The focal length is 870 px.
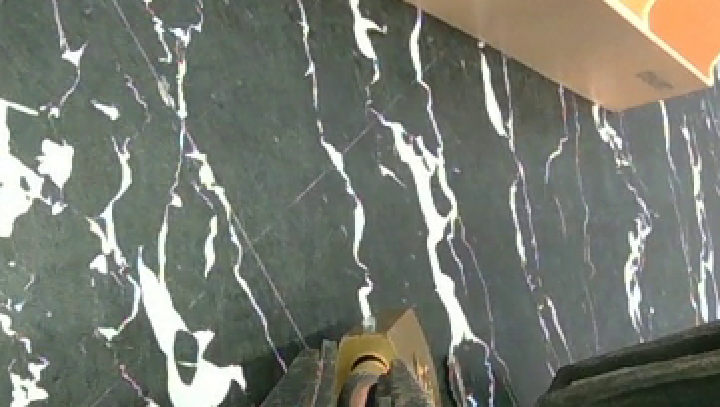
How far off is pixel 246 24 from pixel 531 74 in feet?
0.49

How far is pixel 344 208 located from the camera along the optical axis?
0.21 m

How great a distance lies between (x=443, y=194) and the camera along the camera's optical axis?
0.810 feet

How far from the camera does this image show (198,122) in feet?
0.57

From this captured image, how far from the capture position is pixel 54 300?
13.8 centimetres

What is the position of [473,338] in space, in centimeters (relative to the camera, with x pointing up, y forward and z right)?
(-3.9, 24.5, 3.3)

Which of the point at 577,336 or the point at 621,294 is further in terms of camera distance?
the point at 621,294

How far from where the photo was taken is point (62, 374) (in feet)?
0.45

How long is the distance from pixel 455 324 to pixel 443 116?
0.201ft

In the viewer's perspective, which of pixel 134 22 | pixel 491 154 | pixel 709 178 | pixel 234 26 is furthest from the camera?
pixel 709 178

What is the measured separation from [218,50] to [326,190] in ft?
0.13

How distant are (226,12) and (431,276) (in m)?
0.09

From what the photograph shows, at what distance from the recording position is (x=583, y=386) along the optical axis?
0.23 m

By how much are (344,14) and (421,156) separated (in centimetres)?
4.4

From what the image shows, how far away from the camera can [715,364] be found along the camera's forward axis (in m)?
0.21

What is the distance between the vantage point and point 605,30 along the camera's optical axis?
11.35 inches

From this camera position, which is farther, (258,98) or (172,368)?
(258,98)

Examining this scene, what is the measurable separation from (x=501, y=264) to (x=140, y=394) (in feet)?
0.48

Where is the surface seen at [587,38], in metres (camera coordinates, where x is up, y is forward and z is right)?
(0.054, 0.292, 0.076)

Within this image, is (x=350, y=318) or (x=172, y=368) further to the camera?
(x=350, y=318)

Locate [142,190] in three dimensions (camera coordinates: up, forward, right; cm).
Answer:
(0.2, 15.8, -3.9)

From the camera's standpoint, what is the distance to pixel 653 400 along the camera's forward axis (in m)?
0.21

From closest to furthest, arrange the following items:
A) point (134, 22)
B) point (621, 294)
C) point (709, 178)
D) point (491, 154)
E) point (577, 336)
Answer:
point (134, 22) < point (491, 154) < point (577, 336) < point (621, 294) < point (709, 178)
